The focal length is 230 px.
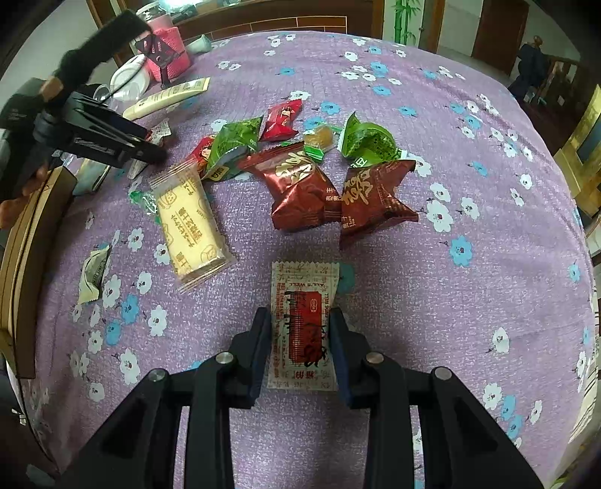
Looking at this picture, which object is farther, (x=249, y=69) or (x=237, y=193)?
(x=249, y=69)

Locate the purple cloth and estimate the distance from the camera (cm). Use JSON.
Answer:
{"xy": [470, 339], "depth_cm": 10.8}

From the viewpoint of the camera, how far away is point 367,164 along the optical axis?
156 mm

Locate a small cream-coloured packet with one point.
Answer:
[93,273]

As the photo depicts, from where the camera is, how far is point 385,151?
0.142 metres

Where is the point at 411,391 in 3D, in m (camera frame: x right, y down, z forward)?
(0.039, 0.047, 0.062)

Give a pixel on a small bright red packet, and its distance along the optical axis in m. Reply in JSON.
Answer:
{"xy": [282, 119], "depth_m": 0.170}

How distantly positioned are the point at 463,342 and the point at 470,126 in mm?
230

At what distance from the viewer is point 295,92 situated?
0.210 m

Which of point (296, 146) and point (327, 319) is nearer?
point (327, 319)

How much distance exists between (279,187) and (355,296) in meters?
0.078

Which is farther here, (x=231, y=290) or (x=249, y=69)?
(x=249, y=69)

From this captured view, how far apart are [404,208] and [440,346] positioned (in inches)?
3.28

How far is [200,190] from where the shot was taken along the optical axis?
0.143 metres

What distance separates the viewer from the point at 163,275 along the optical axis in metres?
0.142

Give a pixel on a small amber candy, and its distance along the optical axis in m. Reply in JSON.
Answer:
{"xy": [319, 138], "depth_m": 0.159}

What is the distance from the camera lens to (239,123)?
0.148 meters

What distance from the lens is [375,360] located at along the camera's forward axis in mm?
73

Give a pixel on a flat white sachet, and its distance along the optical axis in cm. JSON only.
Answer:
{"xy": [303, 327], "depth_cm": 11.1}

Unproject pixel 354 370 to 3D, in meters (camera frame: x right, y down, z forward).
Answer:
(0.020, 0.041, 0.072)

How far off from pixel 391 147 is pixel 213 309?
0.516 ft

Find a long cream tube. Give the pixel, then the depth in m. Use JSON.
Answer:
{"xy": [169, 98], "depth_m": 0.229}

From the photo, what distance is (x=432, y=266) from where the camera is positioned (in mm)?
129
